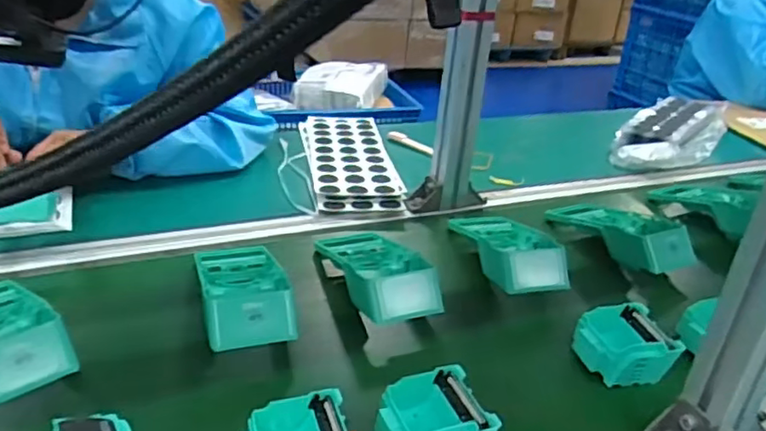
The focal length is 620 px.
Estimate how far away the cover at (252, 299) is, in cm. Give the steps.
Opposite edges: (238, 248), (254, 346)
Actual size: about 10.2 cm
Apparent size = sqrt((254 - 238)^2 + (346 - 248)^2) = 99 px
Distance from the camera = focal length * actual size / apparent size = 620 * 10.2 / 99 = 63.9 cm
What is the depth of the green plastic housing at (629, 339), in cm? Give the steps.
Opposite edges: (588, 310), (658, 381)
Actual size: about 9.7 cm
Apparent size = sqrt((658 - 588)^2 + (381 - 310)^2) = 100 px
Distance from the camera = focal length * actual size / apparent size = 620 * 9.7 / 100 = 60.1 cm
